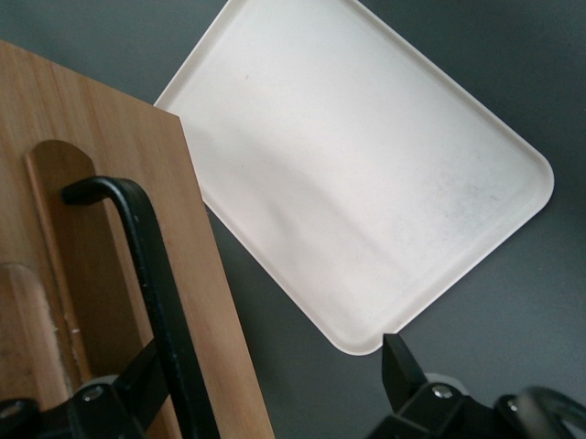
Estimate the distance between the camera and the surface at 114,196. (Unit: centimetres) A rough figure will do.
13 cm, roughly.
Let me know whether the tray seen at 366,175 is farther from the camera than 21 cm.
Yep
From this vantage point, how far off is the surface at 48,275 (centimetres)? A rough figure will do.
13 cm from the camera.
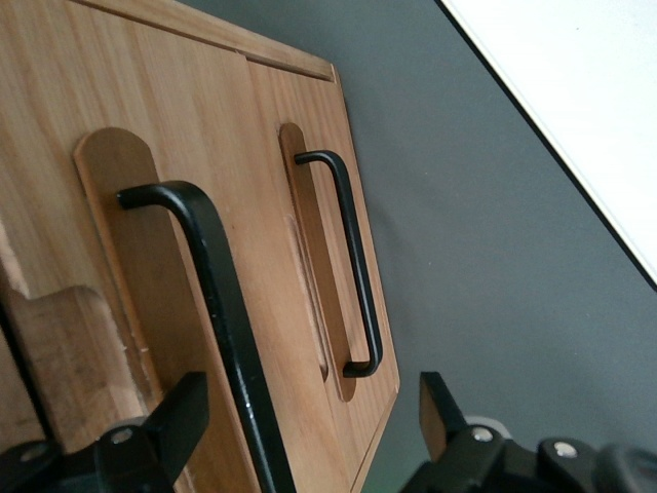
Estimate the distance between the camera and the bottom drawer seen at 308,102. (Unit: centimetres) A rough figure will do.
31 cm, roughly.
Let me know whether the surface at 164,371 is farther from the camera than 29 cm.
Nope
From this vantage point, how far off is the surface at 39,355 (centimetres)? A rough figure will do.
12 cm from the camera.
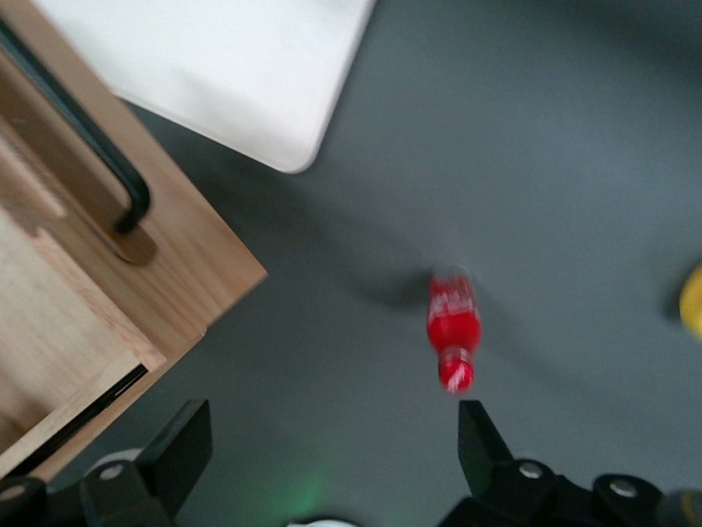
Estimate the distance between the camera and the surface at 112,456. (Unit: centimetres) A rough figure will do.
73 cm, roughly.
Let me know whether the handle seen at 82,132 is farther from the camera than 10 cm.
Yep
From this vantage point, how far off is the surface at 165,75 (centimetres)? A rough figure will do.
48 cm from the camera.
